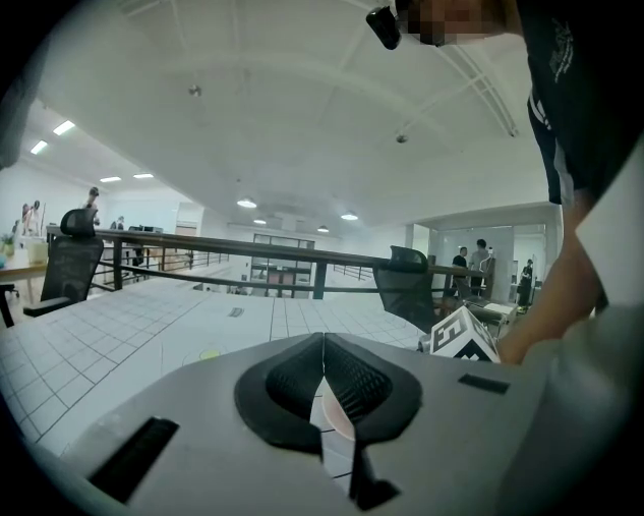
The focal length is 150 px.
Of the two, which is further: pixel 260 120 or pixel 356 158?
pixel 356 158

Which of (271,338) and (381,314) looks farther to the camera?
(381,314)

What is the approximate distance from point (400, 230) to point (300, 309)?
4672mm

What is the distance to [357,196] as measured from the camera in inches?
193.57

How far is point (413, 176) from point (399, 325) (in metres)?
4.360

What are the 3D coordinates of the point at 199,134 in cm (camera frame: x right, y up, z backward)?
(-265.4, 267.3, -225.0)

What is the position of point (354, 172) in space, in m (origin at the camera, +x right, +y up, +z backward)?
(0.869, 2.291, -3.743)

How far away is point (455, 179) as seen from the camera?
8.347 feet

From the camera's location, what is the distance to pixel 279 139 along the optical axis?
2842 mm

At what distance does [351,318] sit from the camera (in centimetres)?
60.1

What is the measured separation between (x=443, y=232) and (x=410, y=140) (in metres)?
3.496

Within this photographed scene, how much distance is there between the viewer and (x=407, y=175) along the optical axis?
11.478 ft

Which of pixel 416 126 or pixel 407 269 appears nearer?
pixel 407 269

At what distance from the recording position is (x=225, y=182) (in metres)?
4.227

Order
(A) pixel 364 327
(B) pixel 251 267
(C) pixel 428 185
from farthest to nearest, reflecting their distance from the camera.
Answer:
(B) pixel 251 267 → (C) pixel 428 185 → (A) pixel 364 327

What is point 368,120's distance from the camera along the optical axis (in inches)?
86.82

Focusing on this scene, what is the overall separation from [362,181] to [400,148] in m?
1.496

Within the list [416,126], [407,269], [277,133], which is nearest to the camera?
[407,269]

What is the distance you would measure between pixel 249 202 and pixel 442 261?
246.61 inches

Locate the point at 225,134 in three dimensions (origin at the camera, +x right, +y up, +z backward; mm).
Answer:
(-2130, 2711, -2499)

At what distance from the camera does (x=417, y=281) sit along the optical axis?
979 mm

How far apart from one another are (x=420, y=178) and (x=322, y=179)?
107.01 inches

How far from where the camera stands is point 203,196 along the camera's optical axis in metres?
3.704
